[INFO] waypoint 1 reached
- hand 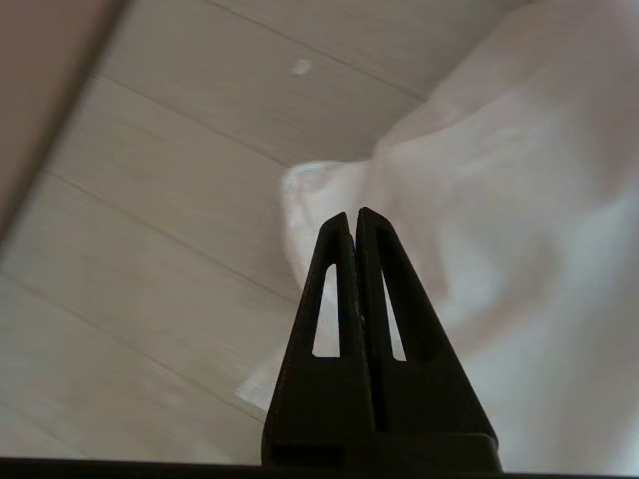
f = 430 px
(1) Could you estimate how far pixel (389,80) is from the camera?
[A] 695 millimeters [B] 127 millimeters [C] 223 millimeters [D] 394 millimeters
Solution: A
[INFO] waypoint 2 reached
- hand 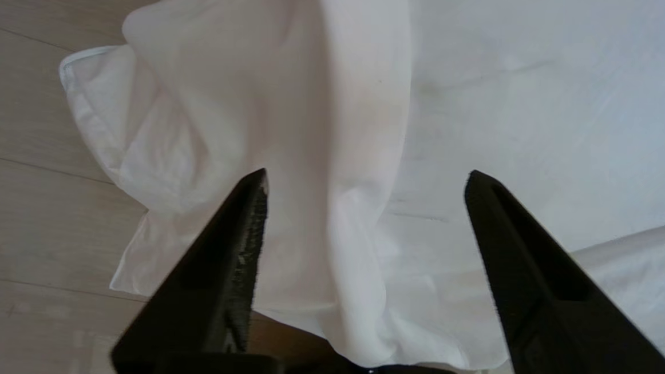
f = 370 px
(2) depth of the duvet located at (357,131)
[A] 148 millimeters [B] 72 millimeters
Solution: A
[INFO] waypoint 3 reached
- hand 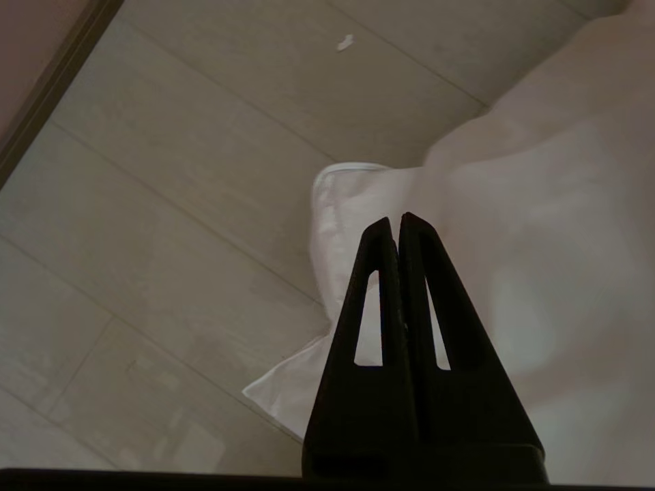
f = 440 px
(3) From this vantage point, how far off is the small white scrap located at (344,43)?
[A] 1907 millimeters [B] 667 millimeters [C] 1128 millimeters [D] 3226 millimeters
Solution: B
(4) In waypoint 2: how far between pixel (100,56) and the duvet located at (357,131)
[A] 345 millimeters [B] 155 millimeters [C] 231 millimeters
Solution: C
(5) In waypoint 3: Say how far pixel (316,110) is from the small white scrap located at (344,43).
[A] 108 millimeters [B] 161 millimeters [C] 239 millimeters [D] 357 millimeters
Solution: A
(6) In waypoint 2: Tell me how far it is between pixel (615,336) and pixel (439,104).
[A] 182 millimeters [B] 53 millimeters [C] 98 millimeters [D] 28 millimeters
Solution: C
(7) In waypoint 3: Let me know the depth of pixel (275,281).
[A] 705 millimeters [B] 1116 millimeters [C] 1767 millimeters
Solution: A
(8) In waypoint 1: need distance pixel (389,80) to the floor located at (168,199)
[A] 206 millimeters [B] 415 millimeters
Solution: B
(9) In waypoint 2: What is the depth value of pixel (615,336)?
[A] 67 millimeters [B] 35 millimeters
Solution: A
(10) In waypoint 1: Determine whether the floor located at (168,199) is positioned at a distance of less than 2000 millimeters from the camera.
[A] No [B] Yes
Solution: B
